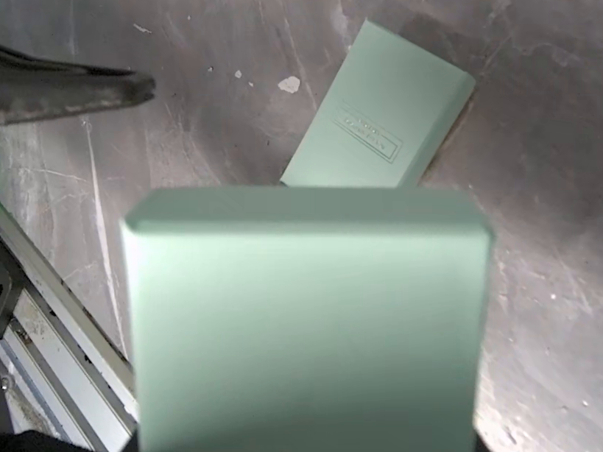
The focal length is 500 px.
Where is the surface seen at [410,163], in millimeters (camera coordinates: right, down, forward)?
(44, -25, 202)

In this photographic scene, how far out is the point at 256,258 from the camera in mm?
73

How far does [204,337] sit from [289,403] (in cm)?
1.6

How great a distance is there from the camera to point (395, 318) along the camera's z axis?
0.07 m

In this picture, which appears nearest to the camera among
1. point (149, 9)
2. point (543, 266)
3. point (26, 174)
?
point (543, 266)

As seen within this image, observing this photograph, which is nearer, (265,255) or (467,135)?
(265,255)

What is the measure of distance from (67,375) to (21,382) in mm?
53

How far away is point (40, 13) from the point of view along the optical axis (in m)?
0.37

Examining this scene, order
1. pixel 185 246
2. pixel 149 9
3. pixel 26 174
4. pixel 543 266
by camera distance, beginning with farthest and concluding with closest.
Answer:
pixel 26 174, pixel 149 9, pixel 543 266, pixel 185 246

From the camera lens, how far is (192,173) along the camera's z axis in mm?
295

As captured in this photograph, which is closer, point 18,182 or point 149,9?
point 149,9

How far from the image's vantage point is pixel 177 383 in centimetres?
7.8

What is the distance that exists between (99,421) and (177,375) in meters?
0.29

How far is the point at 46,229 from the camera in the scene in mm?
366

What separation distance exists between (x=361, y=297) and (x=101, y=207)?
300 mm

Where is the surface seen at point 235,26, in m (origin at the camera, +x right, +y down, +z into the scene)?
(-0.038, -0.110, 0.277)

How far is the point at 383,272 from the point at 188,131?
9.63 inches

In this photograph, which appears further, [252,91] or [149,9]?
[149,9]

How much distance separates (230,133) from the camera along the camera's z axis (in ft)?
0.92

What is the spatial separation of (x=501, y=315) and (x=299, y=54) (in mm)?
151

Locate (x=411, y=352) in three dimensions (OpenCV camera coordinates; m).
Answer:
(0.016, 0.016, 0.076)

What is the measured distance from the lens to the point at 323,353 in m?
0.08

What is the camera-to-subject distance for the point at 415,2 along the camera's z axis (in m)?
0.23
